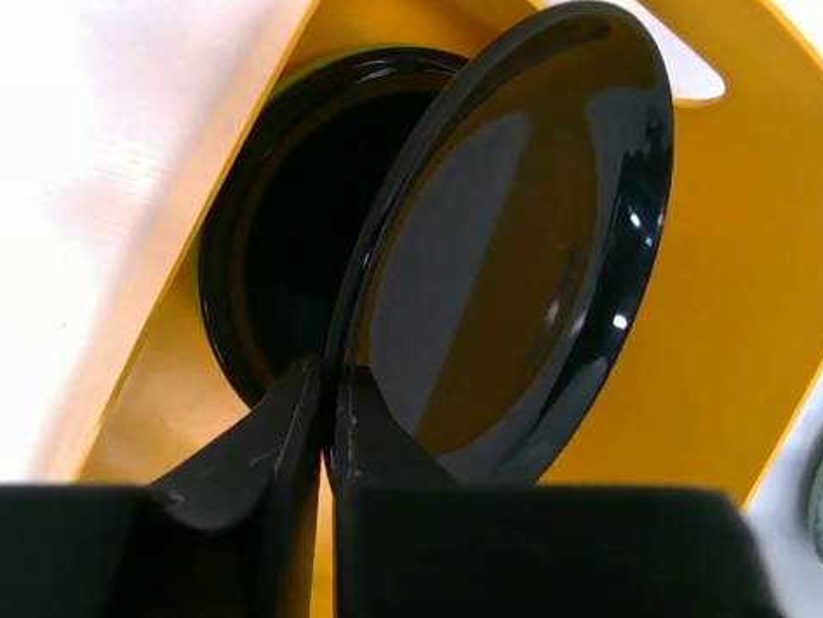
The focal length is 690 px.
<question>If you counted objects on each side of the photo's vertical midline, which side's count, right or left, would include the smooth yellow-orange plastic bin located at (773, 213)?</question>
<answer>Right.</answer>
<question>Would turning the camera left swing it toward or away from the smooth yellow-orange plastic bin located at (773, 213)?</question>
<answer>Away from.</answer>
